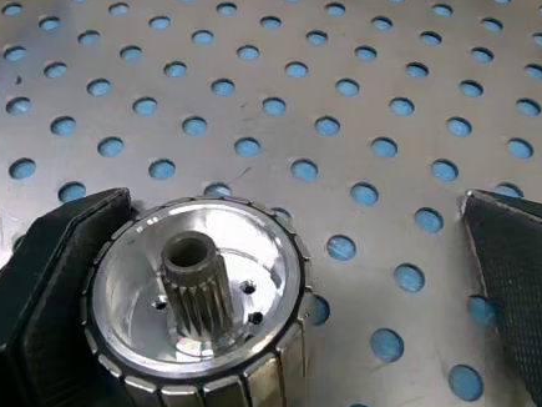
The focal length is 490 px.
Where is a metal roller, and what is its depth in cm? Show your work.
Location: (202, 330)
Opposite edges: (85, 323), (305, 323)
Size in pixels = 305 - 85 = 220 px
Physical size ≈ 3.3 cm
Distance = focal length * physical size / size in pixels = 490 * 3.3 / 220 = 7.3 cm
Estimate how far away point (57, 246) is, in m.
0.08
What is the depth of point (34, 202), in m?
0.11
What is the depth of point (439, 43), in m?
0.14
